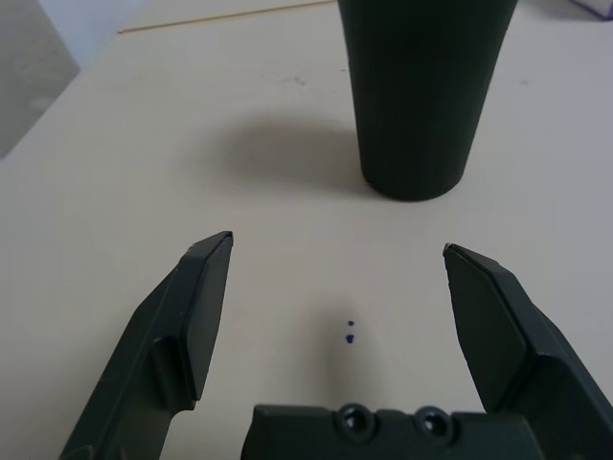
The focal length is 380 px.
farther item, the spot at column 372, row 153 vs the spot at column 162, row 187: the spot at column 162, row 187
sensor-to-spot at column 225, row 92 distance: 32.6 cm
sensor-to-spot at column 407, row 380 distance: 15.1 cm
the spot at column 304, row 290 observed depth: 18.6 cm
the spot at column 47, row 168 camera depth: 29.2 cm
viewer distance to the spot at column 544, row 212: 19.4 cm
